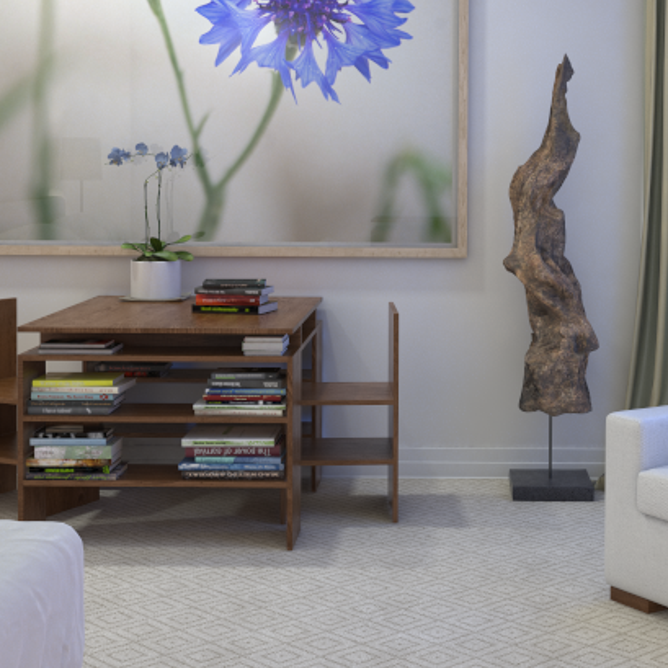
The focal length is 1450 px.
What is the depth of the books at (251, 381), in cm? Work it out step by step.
Edges: (208, 378), (286, 380)
Real size: about 21.3 cm
Size in the image = sqrt((286 - 208)^2 + (380 - 378)^2) = 78 px
Depth = focal length * real size / size in the image = 1450 * 21.3 / 78 = 396.0 cm
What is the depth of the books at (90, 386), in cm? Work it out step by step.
Edges: (30, 388), (133, 386)
Real size: about 28.4 cm
Size in the image = sqrt((133 - 30)^2 + (388 - 386)^2) = 103 px
Depth = focal length * real size / size in the image = 1450 * 28.4 / 103 = 399.8 cm
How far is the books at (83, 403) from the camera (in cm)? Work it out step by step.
Edges: (29, 405), (122, 402)
Real size: about 25.4 cm
Size in the image = sqrt((122 - 29)^2 + (405 - 402)^2) = 93 px
Depth = focal length * real size / size in the image = 1450 * 25.4 / 93 = 396.0 cm
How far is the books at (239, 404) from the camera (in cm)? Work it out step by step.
Edges: (193, 403), (286, 405)
Real size: about 25.5 cm
Size in the image = sqrt((286 - 193)^2 + (405 - 403)^2) = 93 px
Depth = focal length * real size / size in the image = 1450 * 25.5 / 93 = 397.6 cm
